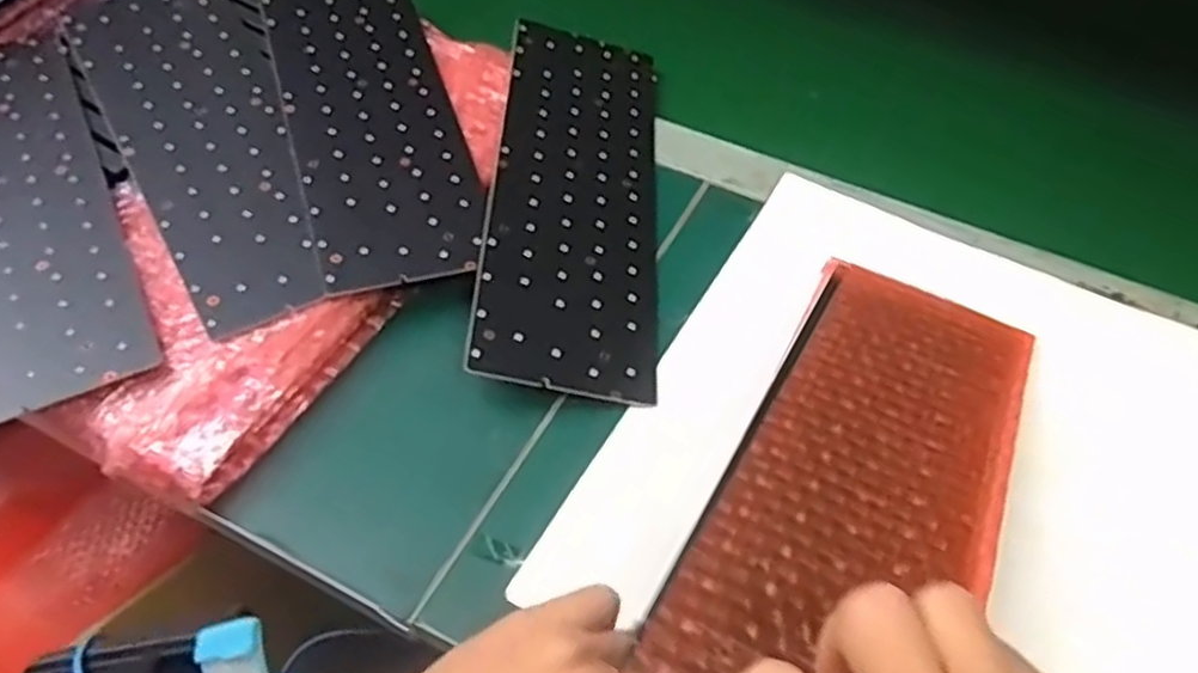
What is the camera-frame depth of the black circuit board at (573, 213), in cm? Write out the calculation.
Opposite edges: (603, 42), (551, 391)
Real size parallel to the image plane ≈ 19.9 cm
Size in the image = √((603 − 551)² + (391 − 42)²) = 353 px
Focal length ≈ 870 px
Depth = focal length × real size ÷ size in the image = 870 × 19.9 ÷ 353 = 49.0 cm
